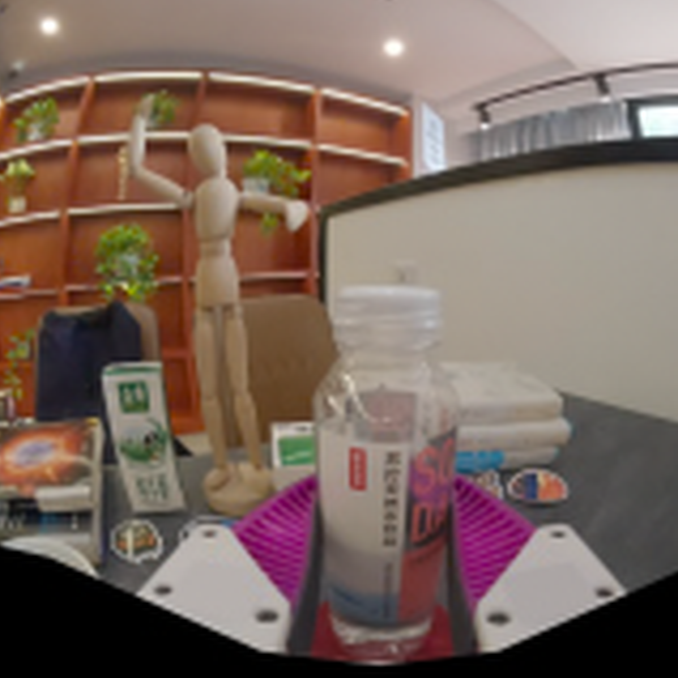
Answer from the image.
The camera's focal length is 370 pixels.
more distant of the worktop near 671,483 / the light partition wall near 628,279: The light partition wall
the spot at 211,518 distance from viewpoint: 286 mm
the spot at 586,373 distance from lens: 520 mm
